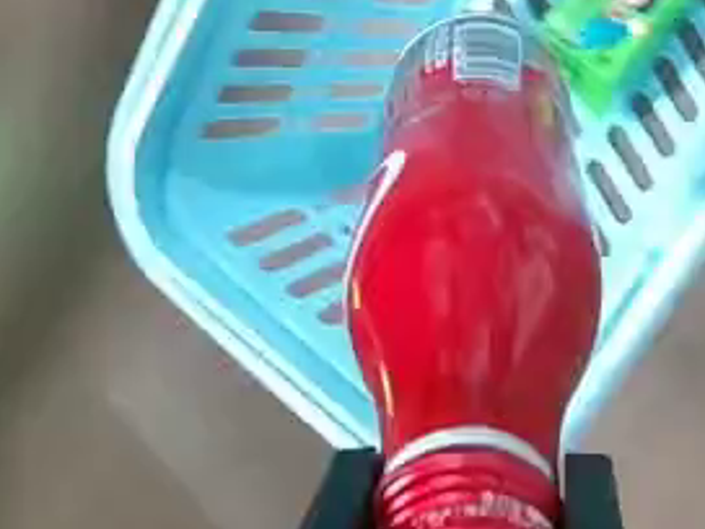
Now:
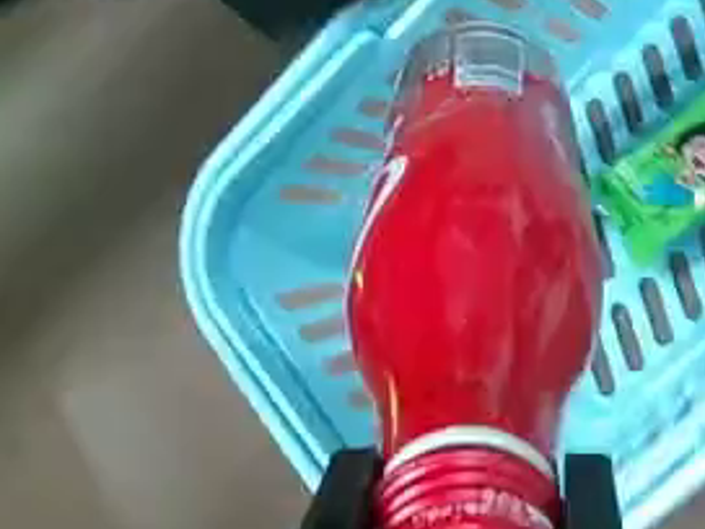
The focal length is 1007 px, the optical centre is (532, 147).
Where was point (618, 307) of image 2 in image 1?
[593, 165]
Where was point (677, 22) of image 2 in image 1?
out of view
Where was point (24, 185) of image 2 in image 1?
[14, 199]
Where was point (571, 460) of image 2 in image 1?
on the gripper
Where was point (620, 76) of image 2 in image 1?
out of view
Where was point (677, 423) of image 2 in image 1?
[636, 256]
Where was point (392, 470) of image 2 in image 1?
on the gripper
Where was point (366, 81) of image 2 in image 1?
out of view
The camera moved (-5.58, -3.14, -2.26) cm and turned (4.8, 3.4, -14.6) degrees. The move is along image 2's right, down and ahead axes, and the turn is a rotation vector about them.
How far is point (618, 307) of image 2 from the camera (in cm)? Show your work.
Match in image 1: (593, 165)
Lens distortion: small
Corrected for the turn = (593, 165) rotated by (-4.8, -3.4, 14.6) degrees = (517, 256)
Parallax in x = 517 - 618 = -101 px
Pixels from centre = 517 - 532 = -15 px
Depth = (focal length * move right - pixels from centre * move ahead) / parallax = (1007 * (-5.58) - (-15) * (-2.26)) / (-101) = (-5619.06 - 33.9) / (-101) = -5652.96 / (-101) = 56.0 cm
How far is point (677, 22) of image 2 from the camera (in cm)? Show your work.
Match in image 1: out of view, so can't triangulate
Estimated depth ≈ 55.1 cm
